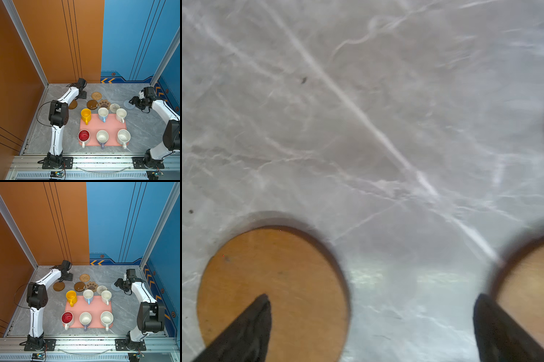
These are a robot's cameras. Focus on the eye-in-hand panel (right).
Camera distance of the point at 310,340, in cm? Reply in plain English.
Roughly 17.0 cm.
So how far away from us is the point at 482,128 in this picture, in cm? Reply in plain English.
15.5 cm from the camera.
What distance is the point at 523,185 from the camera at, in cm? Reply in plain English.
15.2 cm, roughly.
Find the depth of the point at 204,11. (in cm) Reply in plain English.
18.5 cm.
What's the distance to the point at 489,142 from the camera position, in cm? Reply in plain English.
Looks like 15.4 cm.
